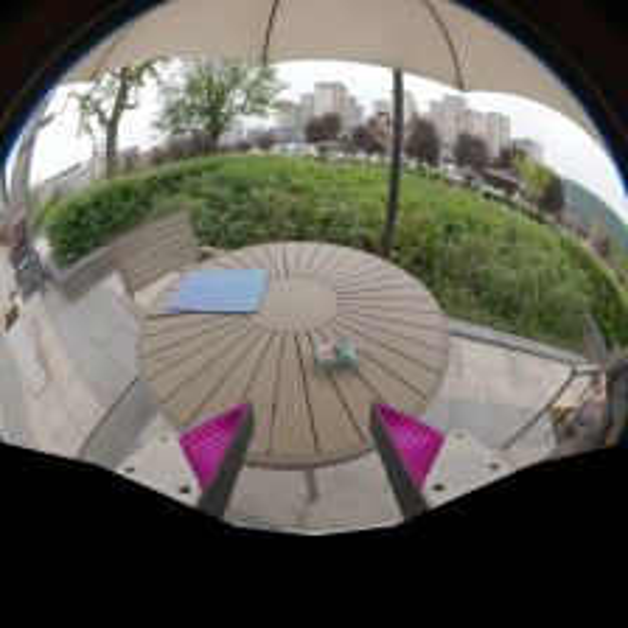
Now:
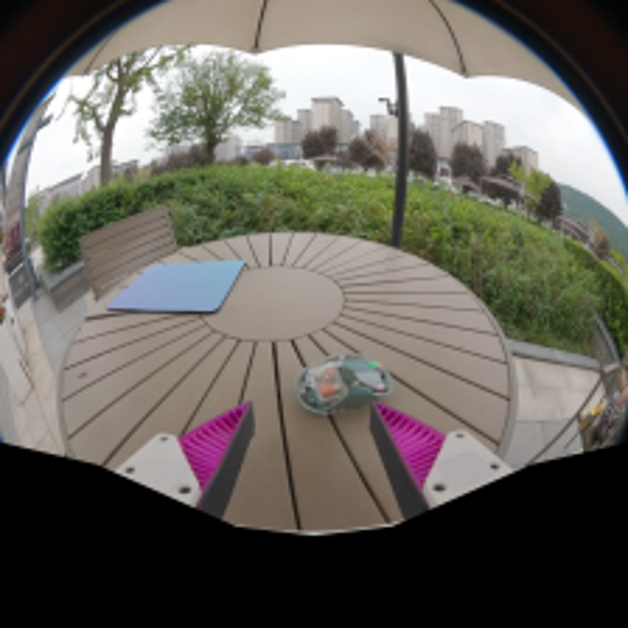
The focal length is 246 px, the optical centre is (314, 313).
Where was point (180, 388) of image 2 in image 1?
[242, 361]
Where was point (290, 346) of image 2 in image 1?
[305, 335]
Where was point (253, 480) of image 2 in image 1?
[290, 407]
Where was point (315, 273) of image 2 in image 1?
[320, 281]
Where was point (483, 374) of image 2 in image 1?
[425, 357]
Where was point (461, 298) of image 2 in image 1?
[424, 303]
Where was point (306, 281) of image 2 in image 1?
[314, 289]
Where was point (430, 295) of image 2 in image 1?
[401, 300]
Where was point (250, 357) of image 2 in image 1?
[282, 342]
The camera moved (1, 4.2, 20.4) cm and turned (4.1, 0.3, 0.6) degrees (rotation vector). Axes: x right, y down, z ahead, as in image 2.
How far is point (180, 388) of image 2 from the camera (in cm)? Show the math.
In image 1: (242, 361)
Lens distortion: too large to triangulate
Estimated depth ≈ 23.4 cm
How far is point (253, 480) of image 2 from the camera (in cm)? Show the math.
In image 1: (290, 407)
Lens distortion: too large to triangulate
Estimated depth ≈ 16.1 cm
